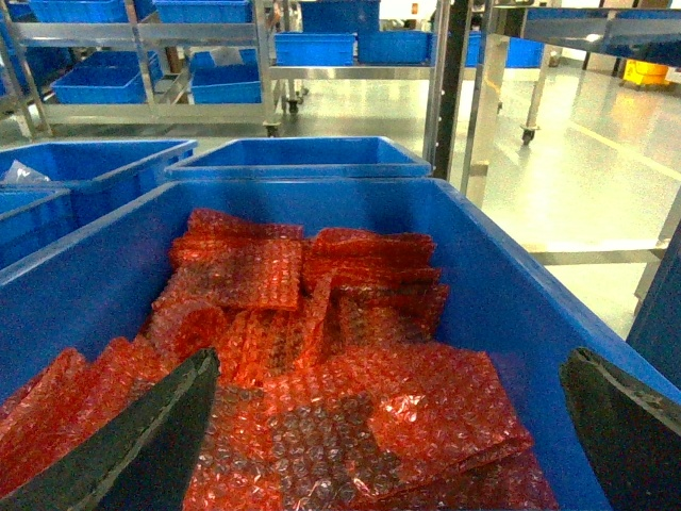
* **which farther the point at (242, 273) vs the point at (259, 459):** the point at (242, 273)
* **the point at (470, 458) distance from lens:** 8.9 in
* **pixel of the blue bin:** (511, 289)
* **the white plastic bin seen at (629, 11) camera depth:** white plastic bin not visible
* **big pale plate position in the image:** not in frame
